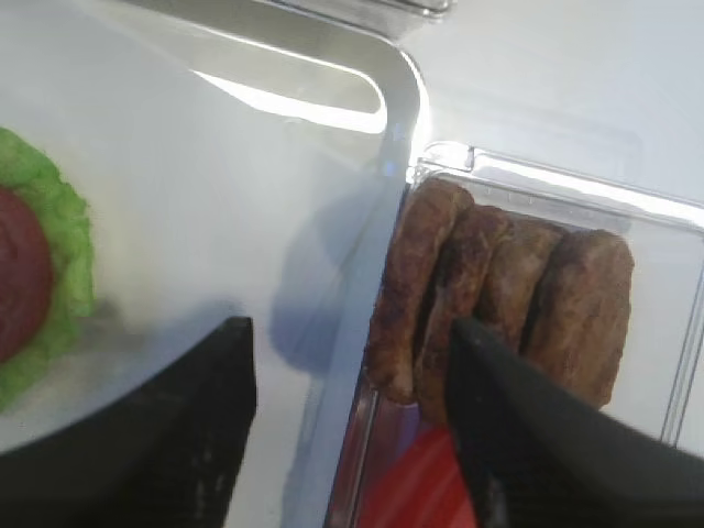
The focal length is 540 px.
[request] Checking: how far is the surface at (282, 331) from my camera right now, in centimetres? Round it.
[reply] Depth: 24 cm.
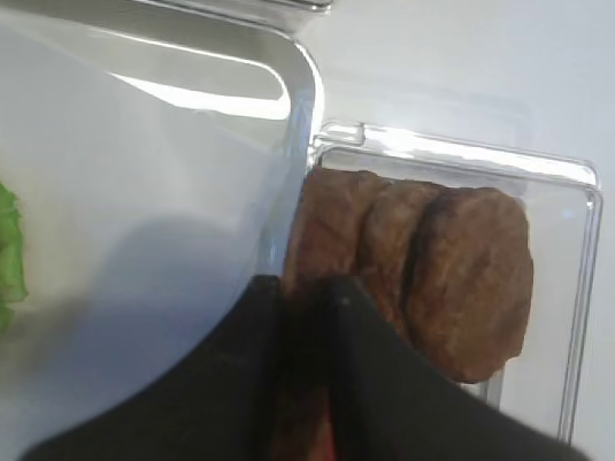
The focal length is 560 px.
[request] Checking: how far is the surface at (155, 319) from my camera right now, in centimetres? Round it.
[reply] Depth: 27 cm.
